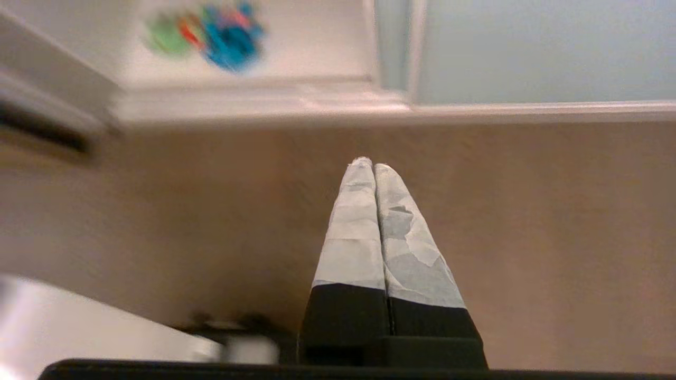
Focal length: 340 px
In camera coordinates, the door at pixel (x=543, y=47) has a depth of 589 millimetres.
The spot at (x=453, y=60) is at a depth of 643 millimetres.
From the viewpoint of this photo, the spot at (x=142, y=164) is 1034 millimetres away.
The camera sees the spot at (x=205, y=41) at a depth of 926 millimetres.
In this photo, of the spot at (x=582, y=270) and the spot at (x=215, y=128), the more distant one is the spot at (x=215, y=128).
The estimated depth of the spot at (x=168, y=97) from the camera is 982 millimetres.
In this image, the depth of the spot at (x=647, y=146) is roughly 855 millimetres.
